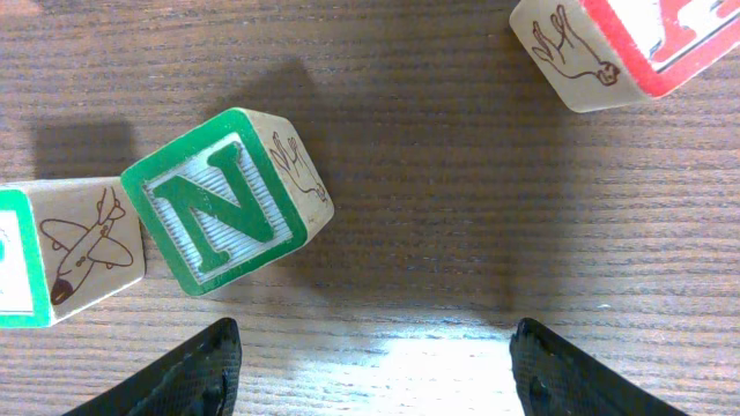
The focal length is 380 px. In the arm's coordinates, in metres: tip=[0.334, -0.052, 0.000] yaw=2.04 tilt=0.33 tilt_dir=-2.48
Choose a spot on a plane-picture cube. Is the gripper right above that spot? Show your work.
Plane-picture cube: pixel (69, 250)
Going straight down, the gripper lands at: (371, 322)
Offset right in the image ~ -0.066 m
Offset up in the image ~ 0.025 m
Image right, in the arm's axes = (cos(yaw), sin(yaw)) = (cos(2.04), sin(2.04)) = (-0.452, 0.892)
Image up, in the arm's axes = (-sin(yaw), cos(yaw)) = (-0.892, -0.452)
Move = offset right * image right + offset up * image up = -0.066 * (-0.452, 0.892) + 0.025 * (-0.892, -0.452) = (0.008, -0.070) m
New position = tip + move = (0.334, -0.052) + (0.008, -0.070) = (0.342, -0.122) m
Distance to move = sqrt(0.008**2 + (-0.070)**2) = 0.070 m
Lined up (within 0.02 m)? 0.070 >= 0.02, so no
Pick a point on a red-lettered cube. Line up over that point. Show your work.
Red-lettered cube: pixel (626, 46)
Going straight down, the gripper lands at: (371, 322)
Offset right in the image ~ 0.044 m
Offset up in the image ~ 0.065 m
Image right, in the arm's axes = (cos(yaw), sin(yaw)) = (cos(2.04), sin(2.04)) = (-0.452, 0.892)
Image up, in the arm's axes = (-sin(yaw), cos(yaw)) = (-0.892, -0.452)
Move = offset right * image right + offset up * image up = 0.044 * (-0.452, 0.892) + 0.065 * (-0.892, -0.452) = (-0.078, 0.010) m
New position = tip + move = (0.334, -0.052) + (-0.078, 0.010) = (0.256, -0.042) m
Distance to move = sqrt((-0.078)**2 + 0.010**2) = 0.079 m
Lined up already (within 0.02 m)? 0.079 >= 0.02, so no
